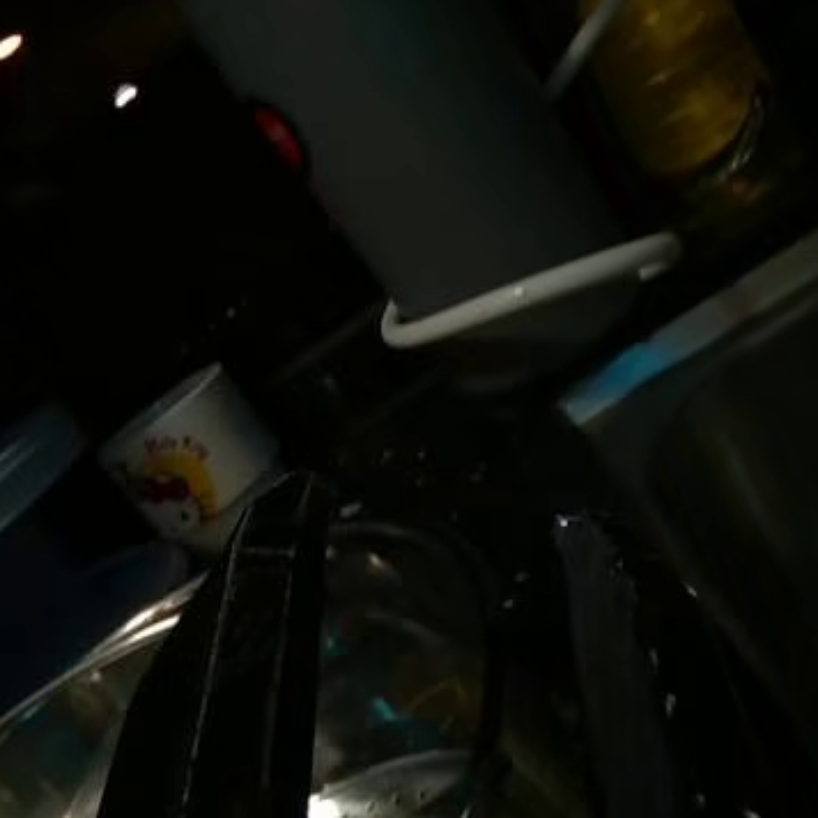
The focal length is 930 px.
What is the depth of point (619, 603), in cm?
8.5
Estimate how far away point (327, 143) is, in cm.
42.2
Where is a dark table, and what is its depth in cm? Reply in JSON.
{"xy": [548, 435], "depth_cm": 43.0}
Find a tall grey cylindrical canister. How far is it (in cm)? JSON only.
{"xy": [403, 88], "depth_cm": 40.5}
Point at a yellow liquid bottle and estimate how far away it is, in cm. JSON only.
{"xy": [669, 40], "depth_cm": 47.0}
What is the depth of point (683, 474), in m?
0.387
